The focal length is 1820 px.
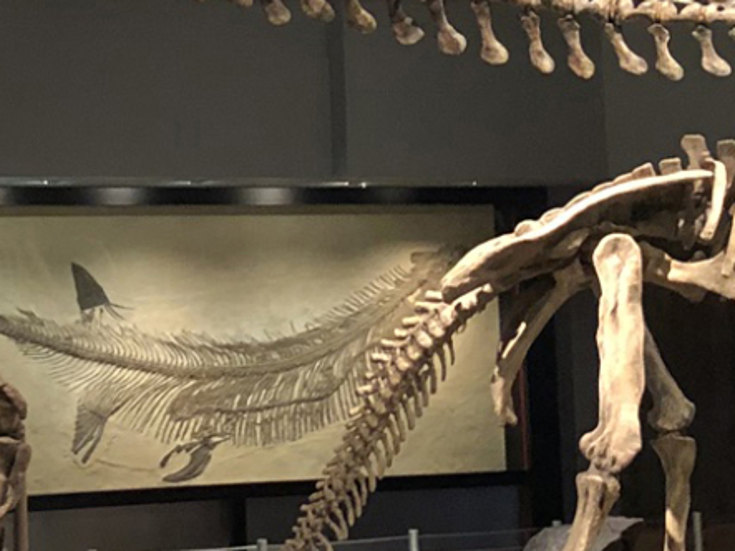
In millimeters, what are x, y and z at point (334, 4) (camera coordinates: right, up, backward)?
(-157, 1181, -7965)

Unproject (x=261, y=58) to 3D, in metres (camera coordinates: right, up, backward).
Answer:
(-0.46, 0.93, -7.82)

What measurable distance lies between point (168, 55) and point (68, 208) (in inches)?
37.1

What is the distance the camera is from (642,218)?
6163 millimetres

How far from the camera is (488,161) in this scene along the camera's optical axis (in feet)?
27.2

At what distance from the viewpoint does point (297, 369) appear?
821cm

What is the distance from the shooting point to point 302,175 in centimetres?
793

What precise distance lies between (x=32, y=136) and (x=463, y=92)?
2019 mm

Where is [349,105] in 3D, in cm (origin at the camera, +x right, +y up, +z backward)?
(-9, 74, -794)

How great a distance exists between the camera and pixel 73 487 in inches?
321

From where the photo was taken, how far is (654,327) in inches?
369

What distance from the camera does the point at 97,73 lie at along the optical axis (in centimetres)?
742

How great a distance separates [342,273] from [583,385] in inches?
47.8

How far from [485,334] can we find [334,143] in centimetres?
159

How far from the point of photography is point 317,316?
860 cm

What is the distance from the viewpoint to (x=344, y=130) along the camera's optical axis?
795 centimetres
